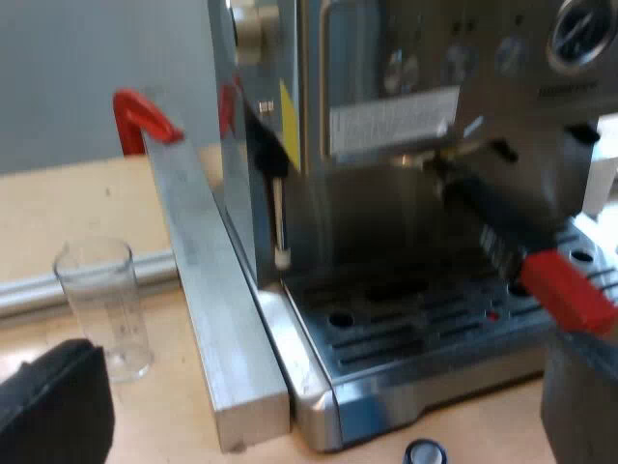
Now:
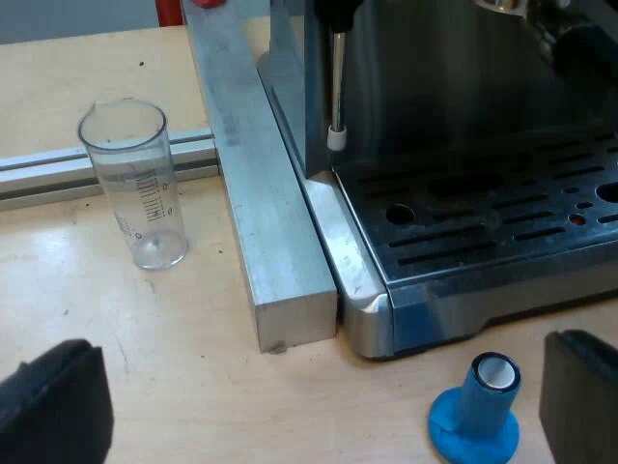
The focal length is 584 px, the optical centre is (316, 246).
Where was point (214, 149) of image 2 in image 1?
[176, 268]
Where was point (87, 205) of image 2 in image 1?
[57, 326]
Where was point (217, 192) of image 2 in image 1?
[179, 307]
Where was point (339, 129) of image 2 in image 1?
[284, 248]
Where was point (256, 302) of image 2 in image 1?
[215, 407]
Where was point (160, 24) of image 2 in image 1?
[124, 152]
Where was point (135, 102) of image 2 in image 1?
[105, 235]
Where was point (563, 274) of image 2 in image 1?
[483, 363]
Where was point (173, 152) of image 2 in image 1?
[137, 273]
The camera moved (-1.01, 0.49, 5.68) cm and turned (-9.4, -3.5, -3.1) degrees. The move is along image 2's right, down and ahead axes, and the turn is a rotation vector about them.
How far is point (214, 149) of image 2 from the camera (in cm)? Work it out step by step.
Match in image 1: (176, 268)
Lens distortion: small
With the camera's turn undone = (176, 268) rotated by (9.4, 3.5, 3.1) degrees = (214, 165)
Parallax in y = 165 - 149 = 16 px
Pixels from centre = 165 - 246 = -81 px
Depth = (focal length * move down - pixels from centre * move ahead) / parallax = (584 * 0.49 - (-81) * 5.68) / 16 = (286.16 - (-460.08)) / 16 = 746.24 / 16 = 46.6 cm
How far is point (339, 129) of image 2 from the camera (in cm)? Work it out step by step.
Match in image 1: (284, 248)
Lens distortion: small
With the camera's turn undone = (284, 248) rotated by (9.4, 3.5, 3.1) degrees = (322, 151)
Parallax in y = 151 - 129 = 22 px
Pixels from centre = 151 - 246 = -95 px
Depth = (focal length * move down - pixels from centre * move ahead) / parallax = (584 * 0.49 - (-95) * 5.68) / 22 = (286.16 - (-539.6)) / 22 = 825.76 / 22 = 37.5 cm
